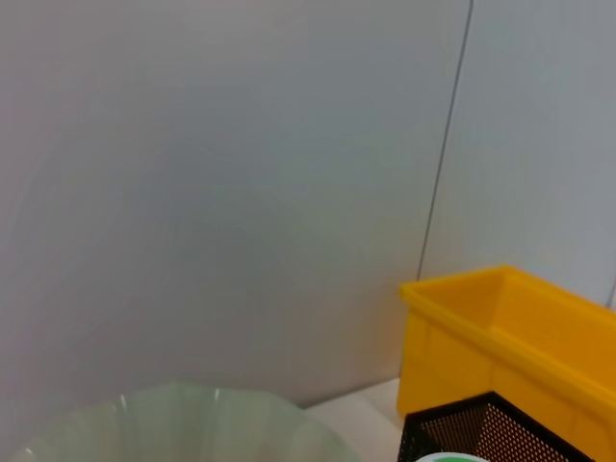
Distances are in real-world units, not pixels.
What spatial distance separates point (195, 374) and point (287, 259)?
4.27 inches

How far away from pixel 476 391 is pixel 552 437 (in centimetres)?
10.2

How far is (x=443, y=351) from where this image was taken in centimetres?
45.1

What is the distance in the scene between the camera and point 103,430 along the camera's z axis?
387 millimetres

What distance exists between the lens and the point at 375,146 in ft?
1.503

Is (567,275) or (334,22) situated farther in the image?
(567,275)

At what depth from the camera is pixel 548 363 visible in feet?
1.678

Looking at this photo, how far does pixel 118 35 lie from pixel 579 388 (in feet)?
1.113

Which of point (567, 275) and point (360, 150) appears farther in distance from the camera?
point (567, 275)

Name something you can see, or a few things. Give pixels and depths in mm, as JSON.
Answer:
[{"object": "trash can", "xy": [520, 327], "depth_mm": 535}]

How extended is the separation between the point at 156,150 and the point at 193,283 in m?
0.099

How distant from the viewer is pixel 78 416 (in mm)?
379

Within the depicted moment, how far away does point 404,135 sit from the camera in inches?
18.56

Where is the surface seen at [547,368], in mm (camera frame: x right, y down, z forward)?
(157, 86, 379)

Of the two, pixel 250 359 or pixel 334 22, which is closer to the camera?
pixel 334 22

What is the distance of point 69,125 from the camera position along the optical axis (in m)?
0.327

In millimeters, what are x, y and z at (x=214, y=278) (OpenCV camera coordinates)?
(-62, 32, 416)

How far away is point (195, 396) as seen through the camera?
1.391 ft
